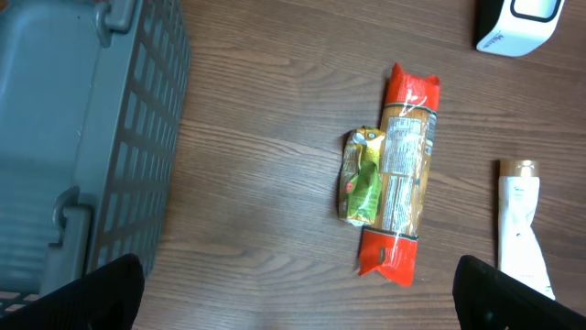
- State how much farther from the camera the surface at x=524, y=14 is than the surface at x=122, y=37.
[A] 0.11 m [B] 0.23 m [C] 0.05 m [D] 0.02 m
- B
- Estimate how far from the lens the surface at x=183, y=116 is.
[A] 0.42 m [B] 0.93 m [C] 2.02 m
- A
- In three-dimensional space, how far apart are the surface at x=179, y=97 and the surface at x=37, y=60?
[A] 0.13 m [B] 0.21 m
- B
